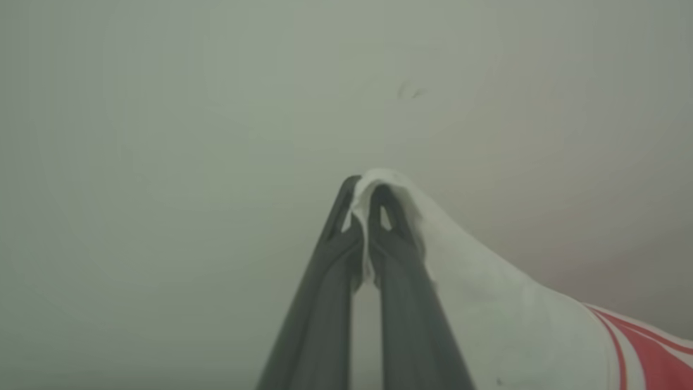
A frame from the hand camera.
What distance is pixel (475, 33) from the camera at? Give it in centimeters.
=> Somewhere near 24.0 cm.
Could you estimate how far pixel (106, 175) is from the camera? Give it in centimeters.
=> I'd say 31.3 cm.
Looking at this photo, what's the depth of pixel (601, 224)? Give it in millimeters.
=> Roughly 299 mm from the viewpoint.
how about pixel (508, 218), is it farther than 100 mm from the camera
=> yes
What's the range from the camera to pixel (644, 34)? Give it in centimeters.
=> The depth is 23.3 cm.
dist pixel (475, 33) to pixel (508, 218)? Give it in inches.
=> It comes to 6.4 in.
